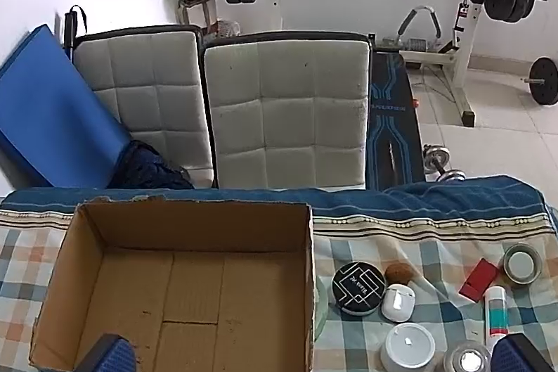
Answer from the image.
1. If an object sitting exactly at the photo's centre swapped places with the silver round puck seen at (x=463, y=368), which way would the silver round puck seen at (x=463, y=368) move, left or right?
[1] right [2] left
2
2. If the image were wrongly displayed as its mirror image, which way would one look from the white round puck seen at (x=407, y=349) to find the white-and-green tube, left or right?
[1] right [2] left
2
